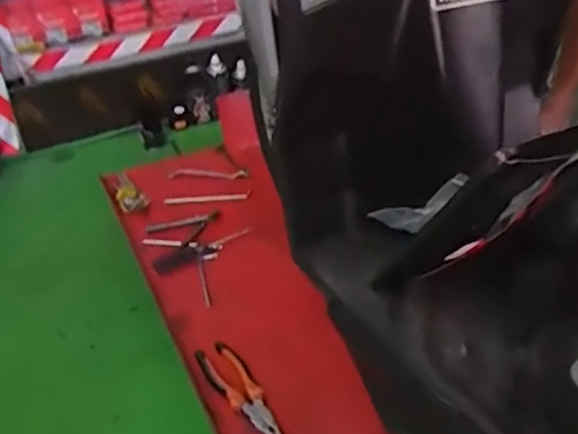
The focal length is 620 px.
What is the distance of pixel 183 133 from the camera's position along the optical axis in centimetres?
198.3

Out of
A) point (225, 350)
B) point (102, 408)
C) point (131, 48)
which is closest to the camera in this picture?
point (225, 350)

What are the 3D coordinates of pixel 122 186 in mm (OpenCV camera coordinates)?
(-350, -64, 1302)

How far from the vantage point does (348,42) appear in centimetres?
65.9

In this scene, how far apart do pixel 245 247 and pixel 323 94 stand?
51.9cm

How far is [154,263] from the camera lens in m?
1.097

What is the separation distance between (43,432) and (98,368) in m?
0.145

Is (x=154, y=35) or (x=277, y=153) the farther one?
(x=154, y=35)

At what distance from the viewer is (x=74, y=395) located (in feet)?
3.759

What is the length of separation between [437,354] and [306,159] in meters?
0.299

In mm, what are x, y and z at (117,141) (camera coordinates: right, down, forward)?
(-496, -220, 1796)

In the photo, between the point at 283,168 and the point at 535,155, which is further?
the point at 283,168

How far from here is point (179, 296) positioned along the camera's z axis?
104.7 centimetres

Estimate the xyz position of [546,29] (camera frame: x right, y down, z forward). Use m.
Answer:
(0.317, -0.231, 0.783)

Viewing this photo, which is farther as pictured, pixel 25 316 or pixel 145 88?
pixel 145 88

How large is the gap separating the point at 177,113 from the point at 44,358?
1004mm

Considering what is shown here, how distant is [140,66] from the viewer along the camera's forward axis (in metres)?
1.869

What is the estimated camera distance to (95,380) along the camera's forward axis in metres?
1.162

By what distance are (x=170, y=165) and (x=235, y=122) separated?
18.6 cm

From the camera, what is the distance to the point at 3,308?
1.163 meters

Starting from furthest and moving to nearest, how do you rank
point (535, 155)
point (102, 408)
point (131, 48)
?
point (131, 48) > point (102, 408) > point (535, 155)

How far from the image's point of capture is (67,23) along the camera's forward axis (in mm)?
1782

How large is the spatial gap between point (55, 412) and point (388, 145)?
31.78 inches
